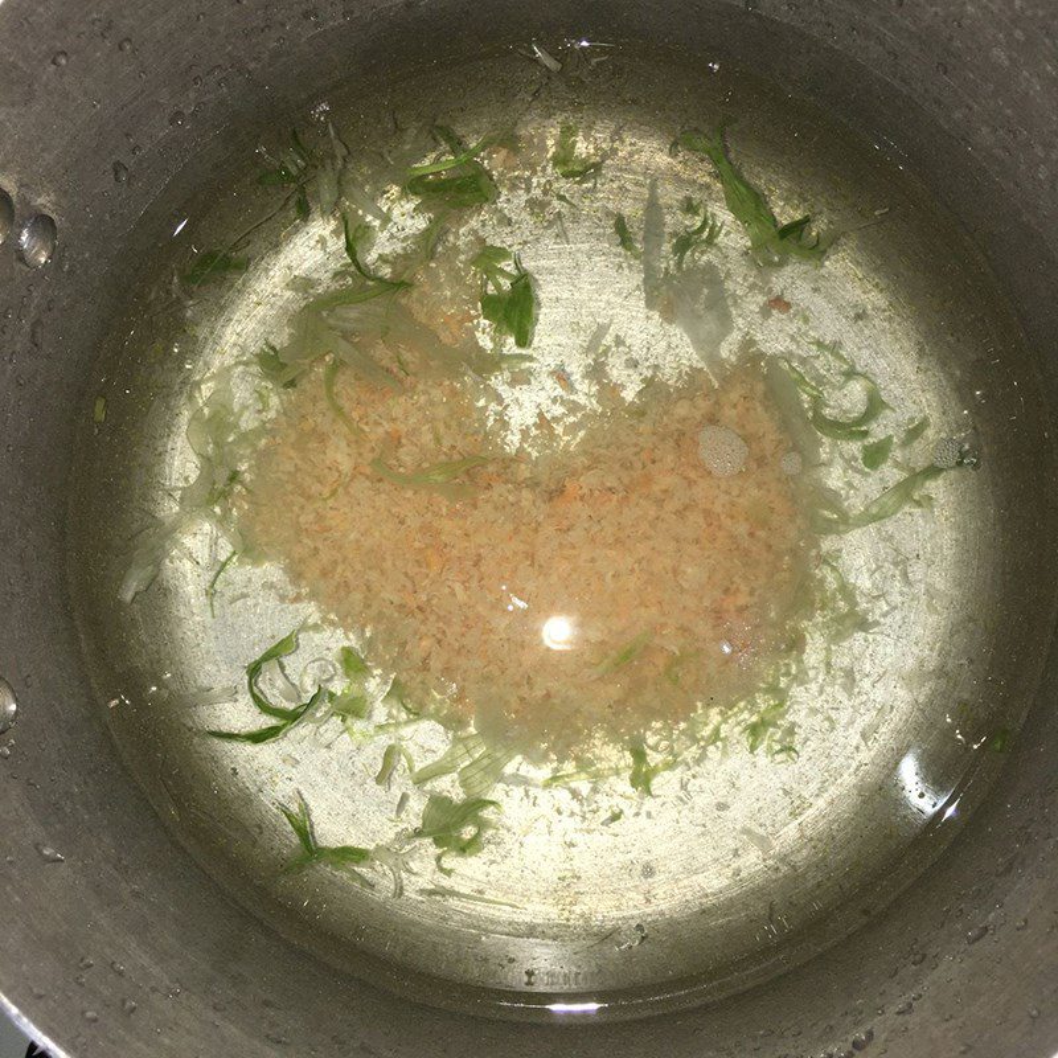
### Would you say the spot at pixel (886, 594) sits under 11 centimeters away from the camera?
No.

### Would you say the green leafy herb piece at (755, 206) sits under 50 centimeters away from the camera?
Yes.

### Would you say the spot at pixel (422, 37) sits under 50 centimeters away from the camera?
Yes.

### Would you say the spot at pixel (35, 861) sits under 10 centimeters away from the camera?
No.

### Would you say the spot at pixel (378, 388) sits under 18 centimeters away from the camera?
No.

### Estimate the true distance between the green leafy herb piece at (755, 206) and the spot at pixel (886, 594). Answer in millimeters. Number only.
79

